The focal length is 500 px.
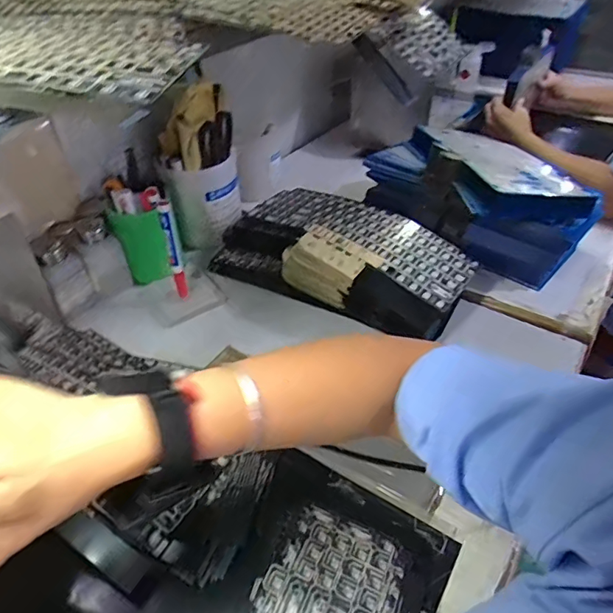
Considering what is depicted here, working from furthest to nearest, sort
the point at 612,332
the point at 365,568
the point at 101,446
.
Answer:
the point at 612,332
the point at 365,568
the point at 101,446

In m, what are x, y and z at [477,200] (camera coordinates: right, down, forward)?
(0.227, -0.141, 0.659)

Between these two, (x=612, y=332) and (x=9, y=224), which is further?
(x=612, y=332)

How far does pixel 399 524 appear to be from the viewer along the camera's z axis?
0.453 meters

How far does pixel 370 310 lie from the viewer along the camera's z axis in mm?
615

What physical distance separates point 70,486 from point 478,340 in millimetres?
544

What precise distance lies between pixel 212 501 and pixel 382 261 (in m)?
0.343

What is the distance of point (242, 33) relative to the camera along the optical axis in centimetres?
38.6

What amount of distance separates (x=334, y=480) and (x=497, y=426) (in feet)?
0.782

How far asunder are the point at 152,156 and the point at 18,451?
0.543 m

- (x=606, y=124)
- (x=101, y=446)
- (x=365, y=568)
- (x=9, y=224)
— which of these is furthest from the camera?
(x=606, y=124)

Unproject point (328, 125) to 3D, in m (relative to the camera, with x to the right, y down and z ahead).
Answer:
(0.052, -0.417, 1.142)

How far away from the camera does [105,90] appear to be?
0.874 feet

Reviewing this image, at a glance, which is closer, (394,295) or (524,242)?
(394,295)

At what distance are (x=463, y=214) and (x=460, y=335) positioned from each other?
0.174m

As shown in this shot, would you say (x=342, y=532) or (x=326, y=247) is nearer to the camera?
(x=342, y=532)

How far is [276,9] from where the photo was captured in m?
0.416

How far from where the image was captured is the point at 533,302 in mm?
667

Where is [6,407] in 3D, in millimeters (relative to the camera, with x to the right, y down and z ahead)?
(-155, 52, 256)

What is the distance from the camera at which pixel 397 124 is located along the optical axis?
98.9cm

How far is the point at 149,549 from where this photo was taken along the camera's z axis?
41.4cm

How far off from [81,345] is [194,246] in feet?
0.751

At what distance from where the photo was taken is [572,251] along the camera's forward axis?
68.4 cm
